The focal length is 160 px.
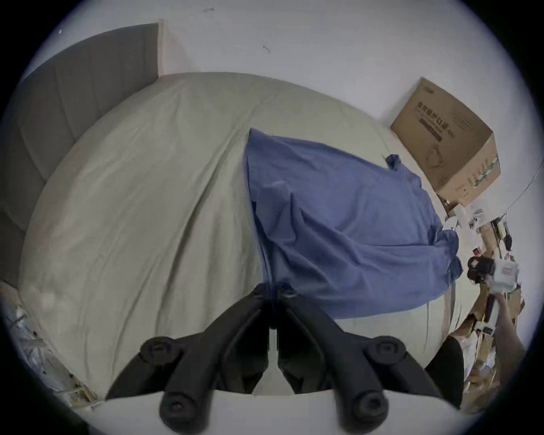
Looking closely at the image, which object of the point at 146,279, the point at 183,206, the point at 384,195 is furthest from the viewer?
the point at 384,195

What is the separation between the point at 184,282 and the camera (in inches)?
5.95

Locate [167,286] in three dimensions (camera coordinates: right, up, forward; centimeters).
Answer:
(-11.5, -7.5, 14.3)

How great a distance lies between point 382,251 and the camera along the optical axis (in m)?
0.235

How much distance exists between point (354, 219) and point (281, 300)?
222mm

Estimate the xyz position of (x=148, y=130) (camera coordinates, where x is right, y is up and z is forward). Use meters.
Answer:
(-0.278, 0.197, 0.256)

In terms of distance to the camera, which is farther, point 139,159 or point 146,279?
point 139,159

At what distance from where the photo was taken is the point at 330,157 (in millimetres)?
321

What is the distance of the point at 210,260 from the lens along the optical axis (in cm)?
17.0

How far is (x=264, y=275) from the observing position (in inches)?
6.91

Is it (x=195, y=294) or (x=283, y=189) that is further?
(x=283, y=189)

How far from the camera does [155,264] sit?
0.150 m

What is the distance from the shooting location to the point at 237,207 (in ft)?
0.697

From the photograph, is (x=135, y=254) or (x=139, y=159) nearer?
(x=135, y=254)

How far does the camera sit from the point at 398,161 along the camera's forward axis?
1.351 ft

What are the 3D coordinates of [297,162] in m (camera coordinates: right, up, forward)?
(0.046, 0.105, 0.289)

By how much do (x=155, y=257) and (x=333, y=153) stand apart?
384mm

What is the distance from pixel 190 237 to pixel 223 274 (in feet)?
0.196

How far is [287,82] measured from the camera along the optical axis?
0.662 metres

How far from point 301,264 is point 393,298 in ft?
0.600

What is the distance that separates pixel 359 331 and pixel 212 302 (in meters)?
0.193

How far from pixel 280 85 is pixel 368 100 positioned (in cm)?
58.1

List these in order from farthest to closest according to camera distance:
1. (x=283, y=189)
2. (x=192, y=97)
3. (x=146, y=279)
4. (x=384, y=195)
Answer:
(x=192, y=97) → (x=384, y=195) → (x=283, y=189) → (x=146, y=279)
